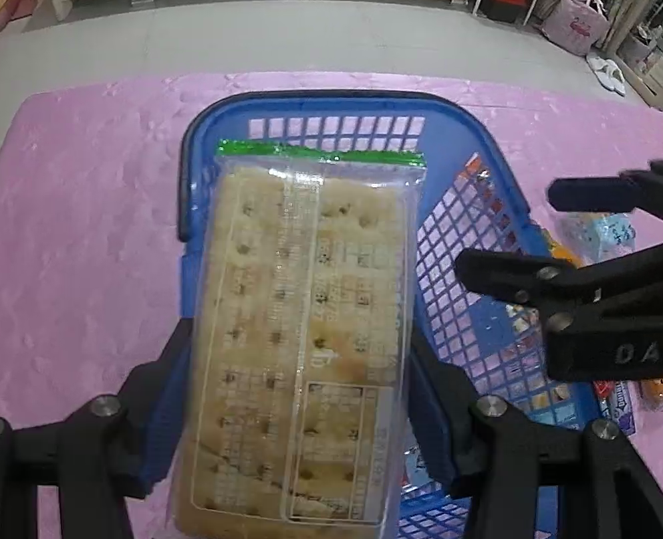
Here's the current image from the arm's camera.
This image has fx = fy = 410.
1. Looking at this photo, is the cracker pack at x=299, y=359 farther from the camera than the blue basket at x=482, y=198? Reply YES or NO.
NO
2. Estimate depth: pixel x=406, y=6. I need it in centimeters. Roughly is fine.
Pixel x=406, y=6 lies at roughly 133 centimeters from the camera.
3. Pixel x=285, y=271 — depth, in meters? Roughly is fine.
Pixel x=285, y=271 has a depth from the camera of 0.11 meters.
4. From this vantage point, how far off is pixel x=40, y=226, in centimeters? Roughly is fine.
The range from the camera to pixel x=40, y=226 is 28 centimeters.
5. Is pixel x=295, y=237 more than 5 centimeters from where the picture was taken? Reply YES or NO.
YES
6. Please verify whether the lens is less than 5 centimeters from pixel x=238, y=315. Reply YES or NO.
NO
